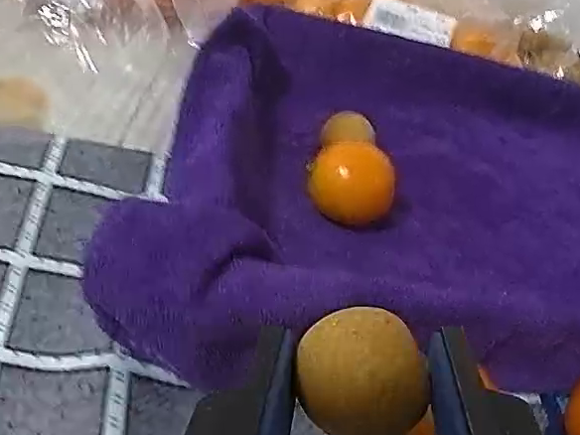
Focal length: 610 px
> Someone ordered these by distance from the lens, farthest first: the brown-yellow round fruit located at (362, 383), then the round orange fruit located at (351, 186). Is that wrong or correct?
Wrong
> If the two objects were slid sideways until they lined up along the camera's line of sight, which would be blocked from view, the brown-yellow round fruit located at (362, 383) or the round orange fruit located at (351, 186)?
The round orange fruit
